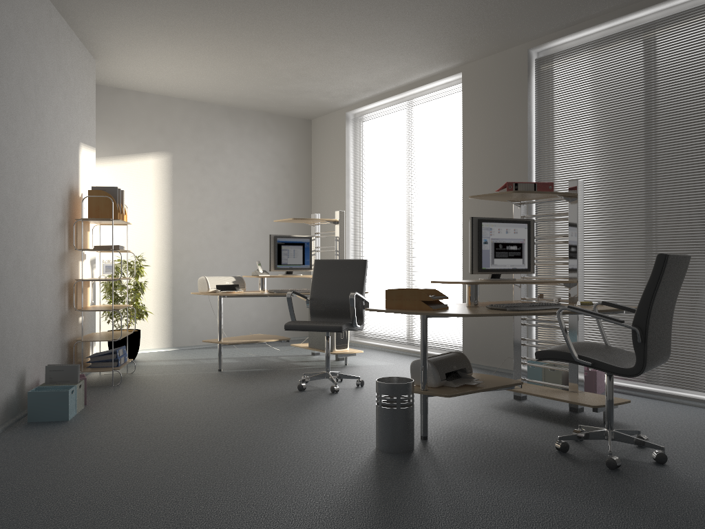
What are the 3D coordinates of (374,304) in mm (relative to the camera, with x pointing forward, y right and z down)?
(7342, 269, 484)

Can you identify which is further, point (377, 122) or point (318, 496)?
point (377, 122)

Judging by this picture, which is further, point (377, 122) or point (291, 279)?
point (291, 279)

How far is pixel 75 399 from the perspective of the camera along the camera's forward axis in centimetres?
406

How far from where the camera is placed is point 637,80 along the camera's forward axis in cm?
472

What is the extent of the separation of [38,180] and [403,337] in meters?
4.10

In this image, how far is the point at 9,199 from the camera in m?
3.84

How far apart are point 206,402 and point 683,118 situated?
4037 millimetres

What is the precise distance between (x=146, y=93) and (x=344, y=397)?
177 inches

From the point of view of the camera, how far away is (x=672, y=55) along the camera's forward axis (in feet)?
14.8

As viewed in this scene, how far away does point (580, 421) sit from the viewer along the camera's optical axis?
153 inches

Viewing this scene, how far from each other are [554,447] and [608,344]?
66 cm

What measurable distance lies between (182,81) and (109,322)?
9.09 feet

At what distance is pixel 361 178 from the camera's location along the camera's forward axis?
762cm

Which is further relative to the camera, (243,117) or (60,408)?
(243,117)

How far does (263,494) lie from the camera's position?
8.68 ft

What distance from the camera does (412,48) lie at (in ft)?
18.5

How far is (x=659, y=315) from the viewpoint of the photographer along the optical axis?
3020 mm

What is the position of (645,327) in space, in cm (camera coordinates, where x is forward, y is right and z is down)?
(289, 139, 30)

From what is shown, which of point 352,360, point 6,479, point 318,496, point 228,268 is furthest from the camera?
point 228,268

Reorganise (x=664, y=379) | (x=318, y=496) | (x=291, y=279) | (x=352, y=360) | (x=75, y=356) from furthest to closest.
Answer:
(x=291, y=279)
(x=352, y=360)
(x=75, y=356)
(x=664, y=379)
(x=318, y=496)

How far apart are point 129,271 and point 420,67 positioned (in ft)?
12.3

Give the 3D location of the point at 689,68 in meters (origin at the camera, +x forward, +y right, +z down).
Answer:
(4.41, 2.43, -1.41)
